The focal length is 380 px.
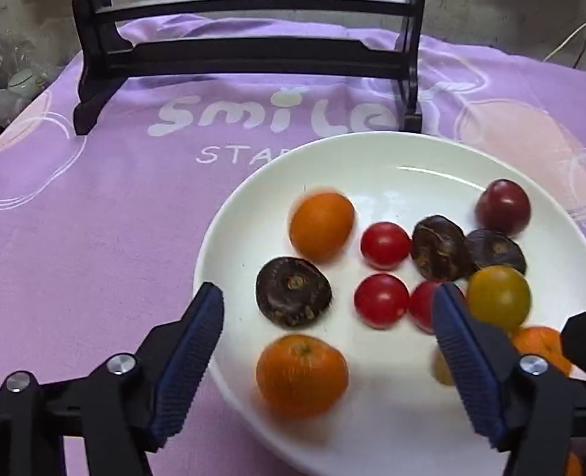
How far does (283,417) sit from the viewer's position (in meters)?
0.167

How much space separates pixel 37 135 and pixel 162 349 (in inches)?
14.71

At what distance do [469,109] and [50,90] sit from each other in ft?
1.632

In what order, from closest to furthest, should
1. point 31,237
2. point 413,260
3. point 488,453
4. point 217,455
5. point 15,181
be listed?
1. point 488,453
2. point 217,455
3. point 413,260
4. point 31,237
5. point 15,181

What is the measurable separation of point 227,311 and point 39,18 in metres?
1.262

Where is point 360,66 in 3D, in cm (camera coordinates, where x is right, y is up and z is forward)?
(6.5, 16.9, 34.2)

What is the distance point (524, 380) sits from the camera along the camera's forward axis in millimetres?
70

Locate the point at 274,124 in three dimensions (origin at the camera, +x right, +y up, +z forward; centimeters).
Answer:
(-1.8, 10.2, 33.0)

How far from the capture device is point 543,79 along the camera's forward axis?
14.76 inches

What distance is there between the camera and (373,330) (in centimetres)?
20.9

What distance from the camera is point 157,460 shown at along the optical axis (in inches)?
6.66

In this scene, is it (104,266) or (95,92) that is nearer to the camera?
(104,266)

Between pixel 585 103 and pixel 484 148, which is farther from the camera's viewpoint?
pixel 585 103

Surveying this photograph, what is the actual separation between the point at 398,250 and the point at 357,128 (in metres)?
0.152

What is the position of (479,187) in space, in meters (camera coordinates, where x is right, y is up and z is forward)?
(0.142, 0.037, 0.264)

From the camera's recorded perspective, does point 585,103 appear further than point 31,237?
Yes

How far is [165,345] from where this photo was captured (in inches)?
3.60

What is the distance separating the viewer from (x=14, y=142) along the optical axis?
324mm

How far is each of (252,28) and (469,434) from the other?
0.497 metres

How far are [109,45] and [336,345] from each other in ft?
1.293

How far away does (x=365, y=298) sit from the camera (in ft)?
0.648

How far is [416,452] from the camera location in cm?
16.2

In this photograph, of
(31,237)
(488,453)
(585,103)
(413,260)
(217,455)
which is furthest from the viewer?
(585,103)
